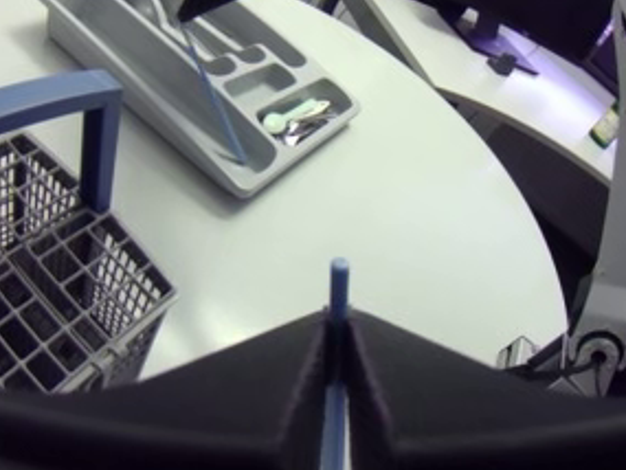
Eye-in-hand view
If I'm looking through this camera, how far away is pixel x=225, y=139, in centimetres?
It's 53.4 cm away.
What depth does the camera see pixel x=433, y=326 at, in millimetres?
About 500 mm.
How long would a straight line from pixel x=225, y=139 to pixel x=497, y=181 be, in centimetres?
approx 47.7 cm
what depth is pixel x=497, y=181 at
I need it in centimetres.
Close to 78.7 cm.
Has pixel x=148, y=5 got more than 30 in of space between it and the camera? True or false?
false
